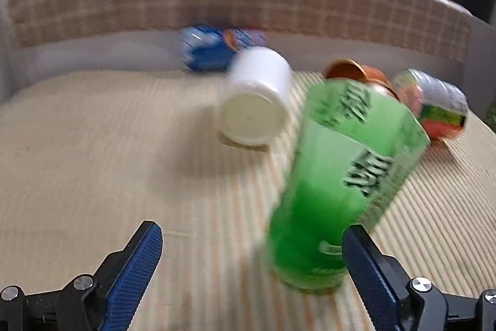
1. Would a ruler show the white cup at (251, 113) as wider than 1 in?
yes
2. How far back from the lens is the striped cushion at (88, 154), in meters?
0.245 m
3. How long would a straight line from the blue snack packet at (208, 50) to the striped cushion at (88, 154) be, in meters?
0.225 m
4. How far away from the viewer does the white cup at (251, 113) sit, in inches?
9.9 in
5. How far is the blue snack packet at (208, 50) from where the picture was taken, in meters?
0.378 m
